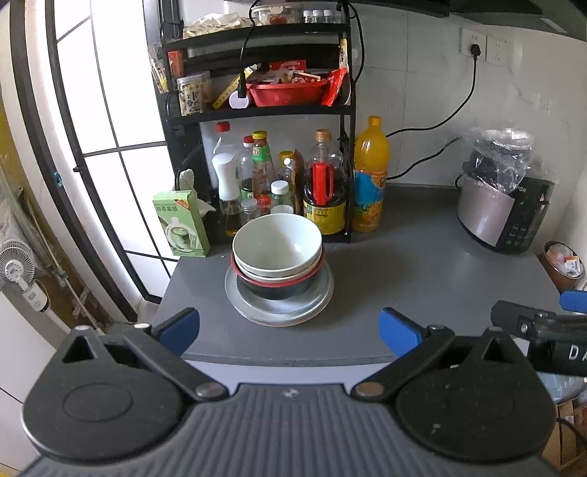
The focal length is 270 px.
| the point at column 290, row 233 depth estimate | 53 cm |
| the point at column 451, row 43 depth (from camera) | 48 cm |
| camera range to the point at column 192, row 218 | 57 cm |
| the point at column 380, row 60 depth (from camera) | 55 cm |
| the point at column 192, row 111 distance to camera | 53 cm |
